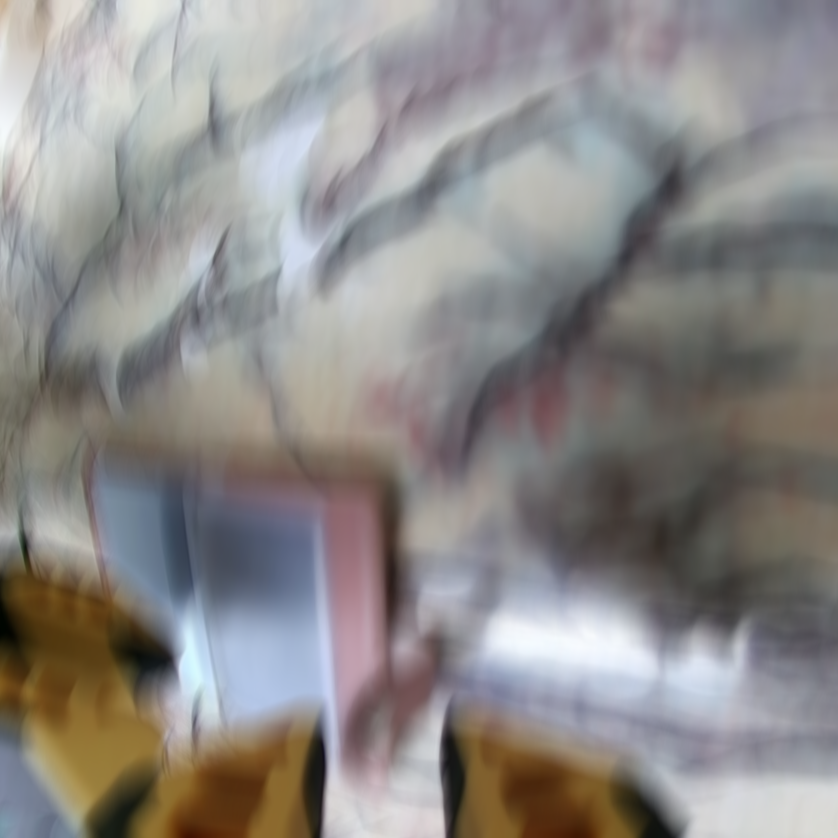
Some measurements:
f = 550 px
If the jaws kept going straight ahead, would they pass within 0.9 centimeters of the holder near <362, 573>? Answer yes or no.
No.
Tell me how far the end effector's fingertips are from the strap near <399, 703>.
6.2 centimeters.
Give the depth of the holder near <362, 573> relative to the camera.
14.5 centimeters.
